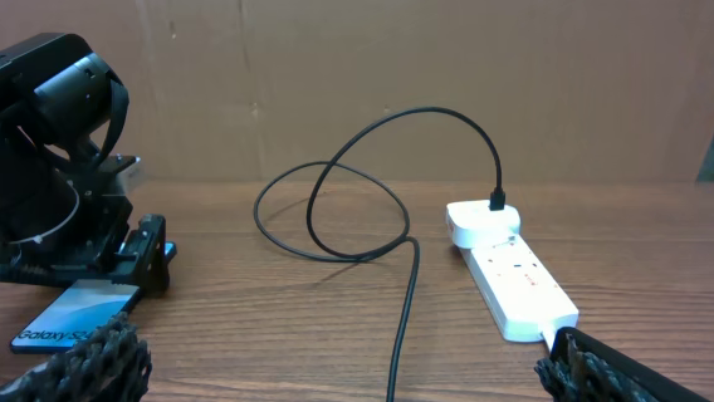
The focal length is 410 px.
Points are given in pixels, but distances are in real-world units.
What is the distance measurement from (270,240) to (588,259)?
352 mm

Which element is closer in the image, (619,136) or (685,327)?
(685,327)

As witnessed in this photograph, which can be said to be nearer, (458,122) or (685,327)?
(685,327)

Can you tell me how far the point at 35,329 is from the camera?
1.126 ft

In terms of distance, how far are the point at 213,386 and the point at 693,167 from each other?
0.696 meters

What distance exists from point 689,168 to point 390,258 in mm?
491

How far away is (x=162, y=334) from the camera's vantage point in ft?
1.149

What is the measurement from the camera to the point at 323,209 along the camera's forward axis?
55.3 centimetres

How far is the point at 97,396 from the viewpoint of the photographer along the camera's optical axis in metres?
0.076

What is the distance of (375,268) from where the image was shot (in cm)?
42.8

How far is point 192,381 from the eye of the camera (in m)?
0.307

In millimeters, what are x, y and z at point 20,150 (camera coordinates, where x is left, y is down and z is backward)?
(225, -34, -268)

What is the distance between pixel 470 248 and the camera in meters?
0.414

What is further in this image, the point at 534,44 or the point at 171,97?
the point at 171,97

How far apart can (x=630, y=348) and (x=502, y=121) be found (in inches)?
13.72

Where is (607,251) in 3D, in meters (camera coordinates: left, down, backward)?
(-0.273, 0.056, -0.445)

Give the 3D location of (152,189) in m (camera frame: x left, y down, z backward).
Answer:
(0.318, -0.019, -0.630)

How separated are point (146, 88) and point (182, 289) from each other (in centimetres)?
34.1

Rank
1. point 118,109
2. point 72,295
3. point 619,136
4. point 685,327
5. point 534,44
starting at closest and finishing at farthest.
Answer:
point 118,109 → point 685,327 → point 72,295 → point 534,44 → point 619,136

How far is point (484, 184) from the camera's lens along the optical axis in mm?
612

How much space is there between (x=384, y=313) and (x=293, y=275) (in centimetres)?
10.7

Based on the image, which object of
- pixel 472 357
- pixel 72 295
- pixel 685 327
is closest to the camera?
pixel 472 357

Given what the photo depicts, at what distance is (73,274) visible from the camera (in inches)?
12.91
